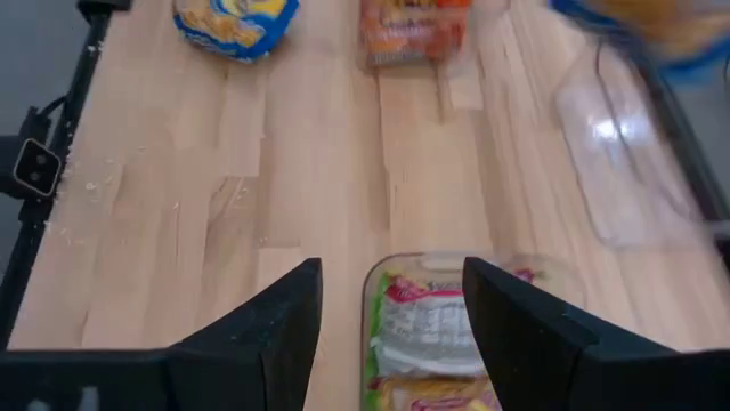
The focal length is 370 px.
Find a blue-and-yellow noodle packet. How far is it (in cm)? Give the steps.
Location: (236, 27)
Edges: (180, 30), (285, 30)
Apparent size = 285 − 180 = 105 px
Physical size ≈ 12.3 cm
Distance = focal length × physical size / apparent size = 370 × 12.3 / 105 = 43.3 cm
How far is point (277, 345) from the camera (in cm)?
6.5
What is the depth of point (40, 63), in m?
0.414
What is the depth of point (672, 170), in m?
0.479
